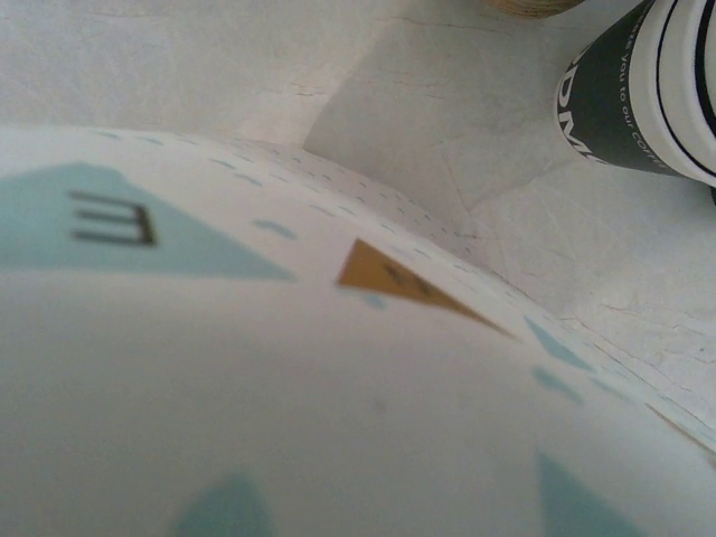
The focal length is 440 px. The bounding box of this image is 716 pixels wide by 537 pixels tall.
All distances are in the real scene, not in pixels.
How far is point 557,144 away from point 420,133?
7.7 cm

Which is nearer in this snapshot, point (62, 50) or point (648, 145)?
point (648, 145)

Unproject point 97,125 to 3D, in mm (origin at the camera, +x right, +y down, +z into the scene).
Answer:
(-147, -83, 252)

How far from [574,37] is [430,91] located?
3.16 inches

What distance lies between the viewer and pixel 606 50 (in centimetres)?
17.4

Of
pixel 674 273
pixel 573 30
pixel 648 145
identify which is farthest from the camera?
pixel 674 273

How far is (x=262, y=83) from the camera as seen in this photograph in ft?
0.798

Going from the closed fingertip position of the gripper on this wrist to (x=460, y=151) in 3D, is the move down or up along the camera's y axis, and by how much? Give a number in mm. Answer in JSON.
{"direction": "up", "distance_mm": 102}

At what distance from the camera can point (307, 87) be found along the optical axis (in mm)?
243

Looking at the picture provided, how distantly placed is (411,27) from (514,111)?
7.2 cm

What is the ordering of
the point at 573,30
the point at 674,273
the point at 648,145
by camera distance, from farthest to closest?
the point at 674,273
the point at 573,30
the point at 648,145

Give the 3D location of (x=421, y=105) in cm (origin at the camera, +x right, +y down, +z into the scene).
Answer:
(3.8, -9.1, 24.3)

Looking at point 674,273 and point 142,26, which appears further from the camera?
point 674,273

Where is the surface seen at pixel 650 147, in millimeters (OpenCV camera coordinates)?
(107, -44, 157)

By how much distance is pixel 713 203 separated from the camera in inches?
9.77

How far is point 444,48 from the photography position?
0.236 m

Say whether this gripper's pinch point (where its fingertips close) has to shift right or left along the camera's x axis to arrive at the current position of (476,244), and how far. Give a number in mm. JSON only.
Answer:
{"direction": "right", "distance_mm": 71}

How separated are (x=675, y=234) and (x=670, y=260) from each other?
0.050 ft

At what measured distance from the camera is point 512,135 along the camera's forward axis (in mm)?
245

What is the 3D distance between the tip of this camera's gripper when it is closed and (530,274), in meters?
0.203

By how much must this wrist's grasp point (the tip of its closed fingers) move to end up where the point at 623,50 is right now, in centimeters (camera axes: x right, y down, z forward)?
(9.6, -11.4, 6.4)

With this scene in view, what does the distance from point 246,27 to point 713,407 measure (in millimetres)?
364

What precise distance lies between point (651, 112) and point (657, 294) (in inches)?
6.36

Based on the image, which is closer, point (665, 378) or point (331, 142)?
point (331, 142)

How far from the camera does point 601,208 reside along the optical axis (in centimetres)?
25.2

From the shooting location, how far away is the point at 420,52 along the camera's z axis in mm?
236

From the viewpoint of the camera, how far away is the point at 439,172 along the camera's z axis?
0.251m
